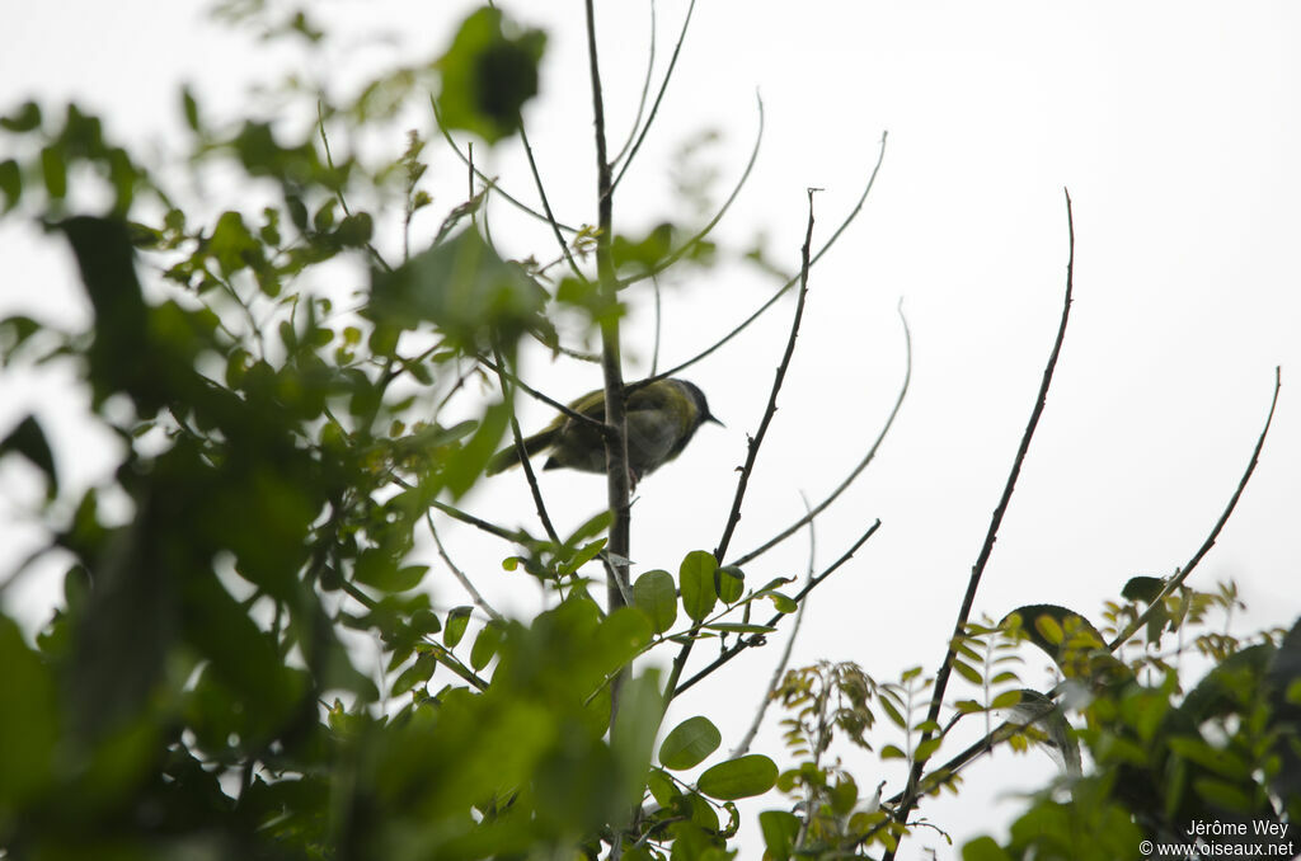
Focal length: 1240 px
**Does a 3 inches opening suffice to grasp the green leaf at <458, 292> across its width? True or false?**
true

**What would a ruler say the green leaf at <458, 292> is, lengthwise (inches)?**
It's 2.6 inches long.

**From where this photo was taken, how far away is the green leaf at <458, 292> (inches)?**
About 17.9 inches.

